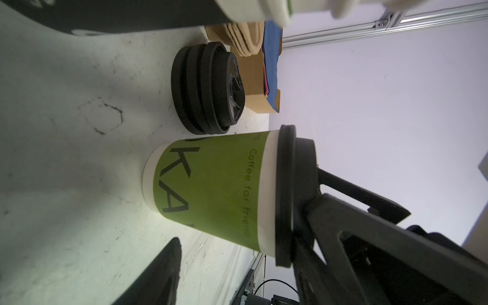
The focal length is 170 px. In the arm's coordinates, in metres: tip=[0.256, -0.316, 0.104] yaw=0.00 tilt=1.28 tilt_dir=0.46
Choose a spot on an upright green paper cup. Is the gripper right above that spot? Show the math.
Upright green paper cup: pixel (211, 189)
Where the gripper would land: (240, 247)
Gap right in the picture ≈ 0.003 m
Gap up in the picture ≈ 0.028 m
Picture right, in the arm's axes = (cos(yaw), sin(yaw)) = (cos(0.00), sin(0.00)) = (1.000, 0.000)
Picture up, in the arm's axes = (-sin(yaw), cos(yaw)) = (0.000, 1.000)
Move = gap right × picture right + gap up × picture up = 0.003 × (1.000, 0.000) + 0.028 × (0.000, 1.000) = (0.003, 0.028) m
Goal = tip + move = (0.256, -0.316) + (0.003, 0.028) = (0.259, -0.288) m
Length of the move = √(0.003² + 0.028²) = 0.028 m
Lined up (within 0.02 m)? 0.028 ≥ 0.02, so no
